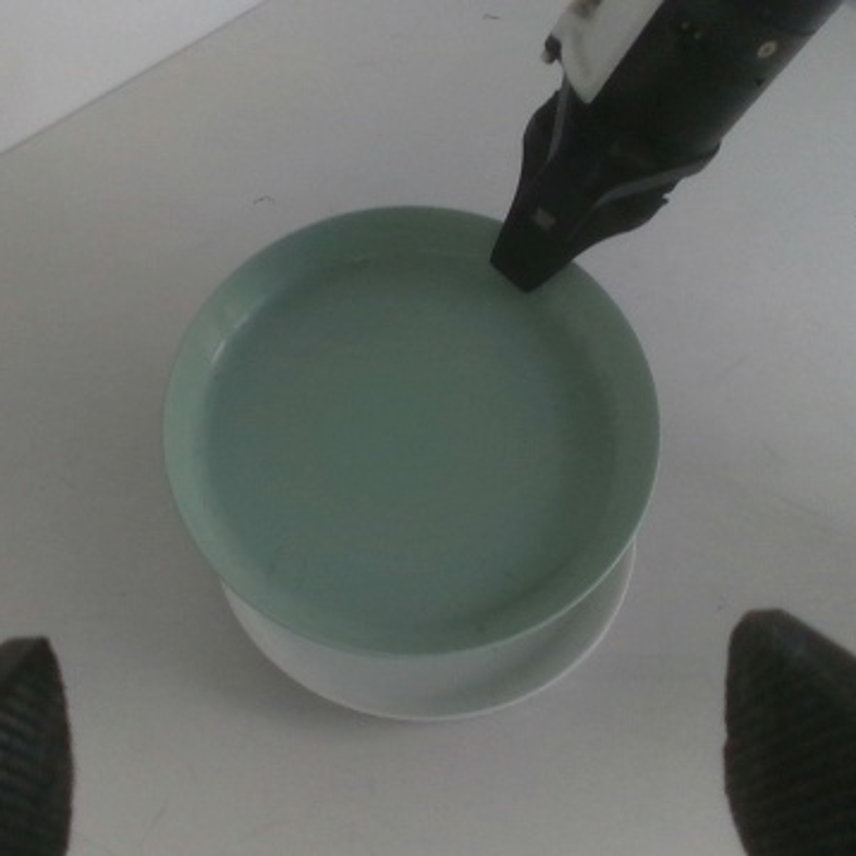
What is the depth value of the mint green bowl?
42.2 cm
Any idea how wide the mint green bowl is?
18.1 cm
